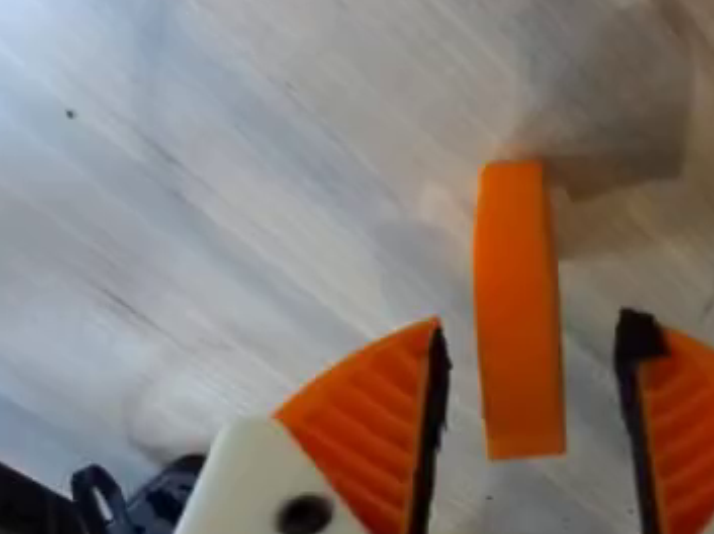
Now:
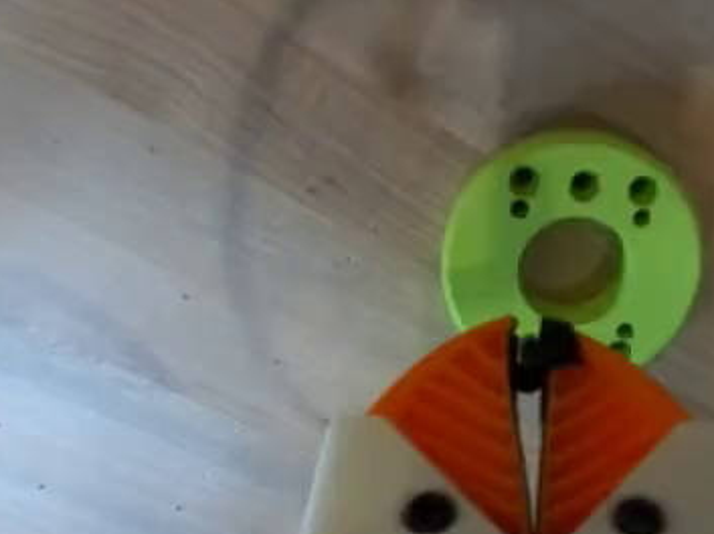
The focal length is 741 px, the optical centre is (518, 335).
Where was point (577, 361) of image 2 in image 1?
on the gripper
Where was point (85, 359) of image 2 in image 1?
out of view
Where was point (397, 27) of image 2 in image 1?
out of view
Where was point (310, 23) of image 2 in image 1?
out of view
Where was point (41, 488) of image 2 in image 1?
out of view
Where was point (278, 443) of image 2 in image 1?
out of view
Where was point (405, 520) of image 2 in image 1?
on the gripper
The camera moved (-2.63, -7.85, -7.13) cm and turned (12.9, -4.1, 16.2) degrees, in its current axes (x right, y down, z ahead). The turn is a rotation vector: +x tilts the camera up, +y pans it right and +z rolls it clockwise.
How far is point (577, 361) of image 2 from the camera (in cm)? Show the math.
Same point in image 1: it moves with the camera, so can't triangulate
Depth ≈ 18.3 cm
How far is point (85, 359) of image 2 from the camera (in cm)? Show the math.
Same point in image 1: out of view, so can't triangulate
Depth ≈ 27.7 cm
